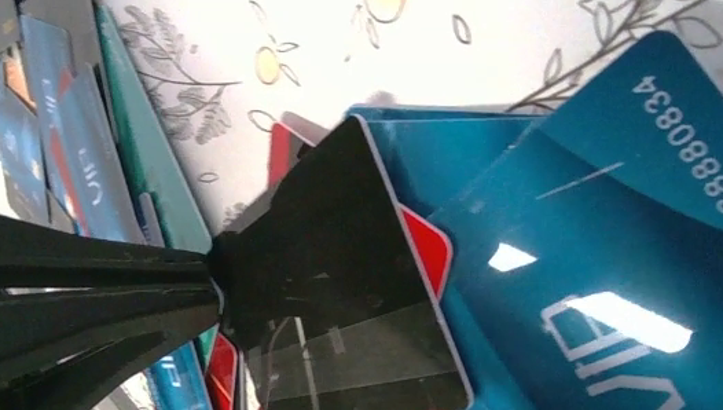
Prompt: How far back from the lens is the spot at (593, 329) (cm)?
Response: I'd say 8.0 cm.

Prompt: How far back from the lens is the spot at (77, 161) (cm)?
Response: I'd say 21.8 cm.

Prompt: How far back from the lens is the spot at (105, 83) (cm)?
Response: I'd say 18.9 cm.

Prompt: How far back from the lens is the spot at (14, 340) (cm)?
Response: I'd say 11.9 cm.

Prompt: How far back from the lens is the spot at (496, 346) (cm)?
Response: I'd say 9.3 cm.

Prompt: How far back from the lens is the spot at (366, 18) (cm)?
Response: I'd say 10.6 cm.

